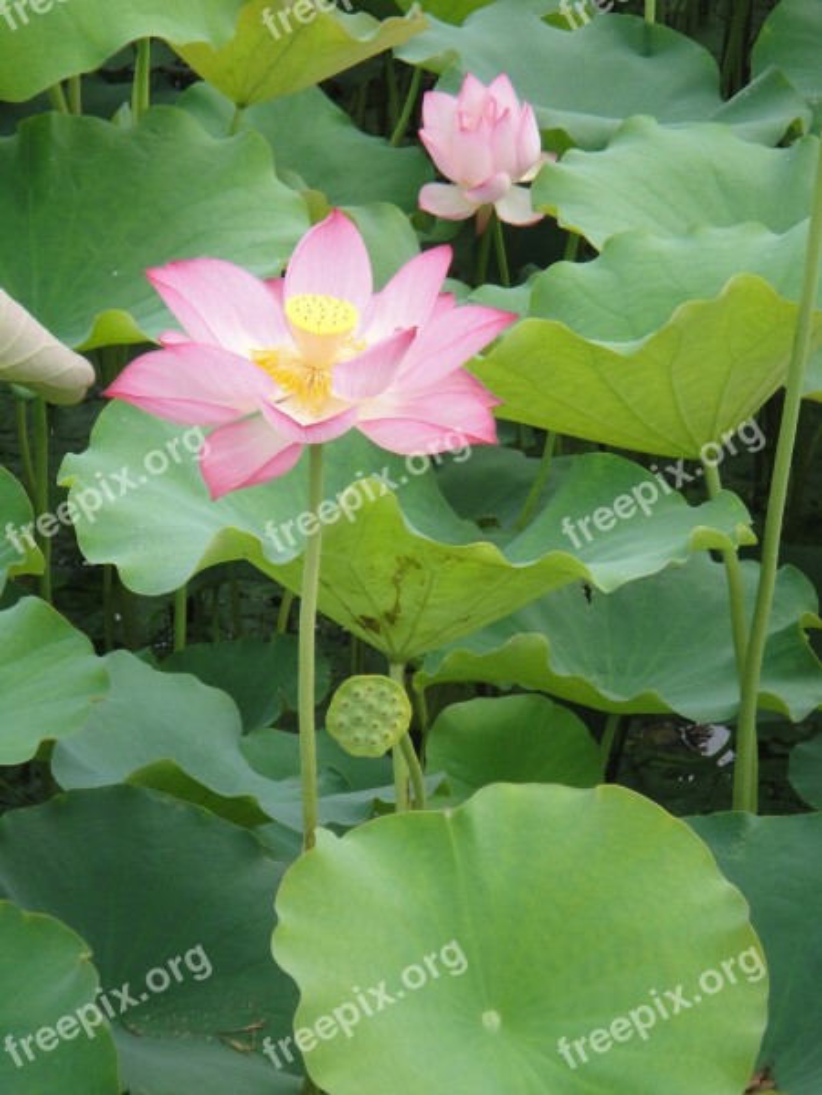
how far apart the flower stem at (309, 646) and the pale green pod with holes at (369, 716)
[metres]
0.094 metres
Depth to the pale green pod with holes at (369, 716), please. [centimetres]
183.0 centimetres
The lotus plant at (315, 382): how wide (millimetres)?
221 millimetres
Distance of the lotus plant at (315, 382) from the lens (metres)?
1.701 metres
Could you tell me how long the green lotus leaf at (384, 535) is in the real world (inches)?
18.8 inches
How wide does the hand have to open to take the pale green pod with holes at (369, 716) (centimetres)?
5.5 centimetres
